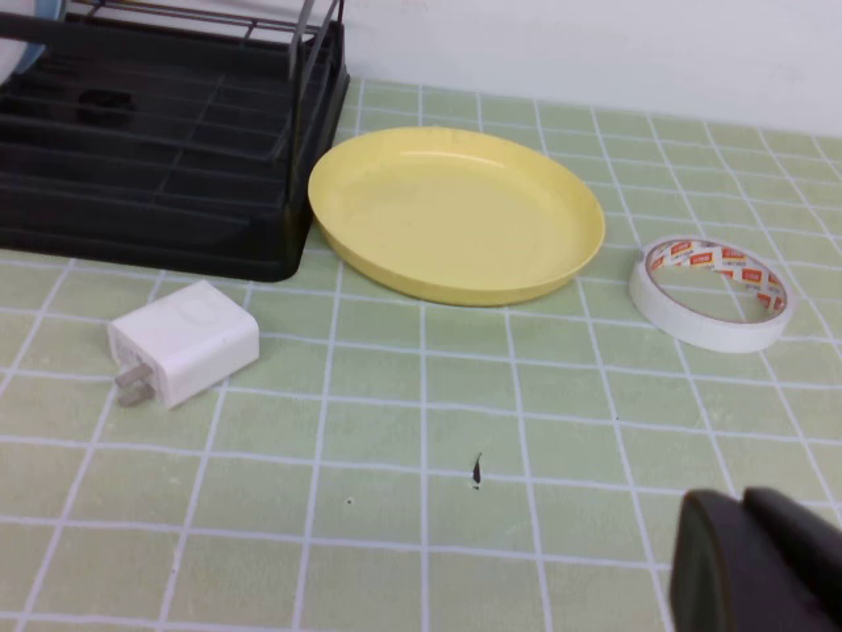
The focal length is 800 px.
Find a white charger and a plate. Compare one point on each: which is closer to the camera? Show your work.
White charger: pixel (186, 341), depth ≈ 38.2 cm
Plate: pixel (451, 216), depth ≈ 55.5 cm
Compare the depths: 38.2 < 55.5
Closer: white charger
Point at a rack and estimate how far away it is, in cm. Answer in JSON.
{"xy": [162, 145], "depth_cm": 52.2}
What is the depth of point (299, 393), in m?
0.407
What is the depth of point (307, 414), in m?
0.397
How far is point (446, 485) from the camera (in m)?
0.375
